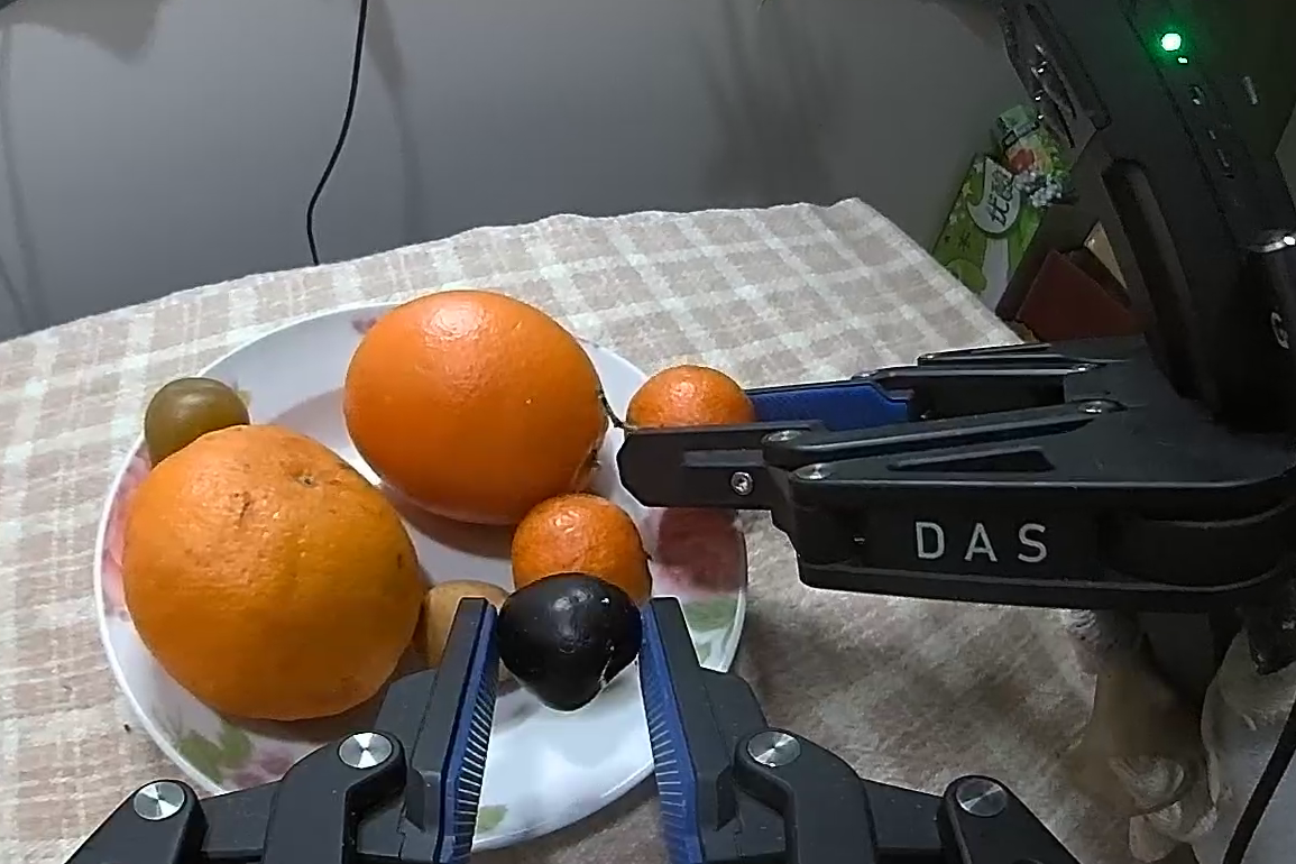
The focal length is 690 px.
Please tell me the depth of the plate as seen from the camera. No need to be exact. 14 cm
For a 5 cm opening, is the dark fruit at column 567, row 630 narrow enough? yes
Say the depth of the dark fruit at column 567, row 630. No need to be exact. 11 cm
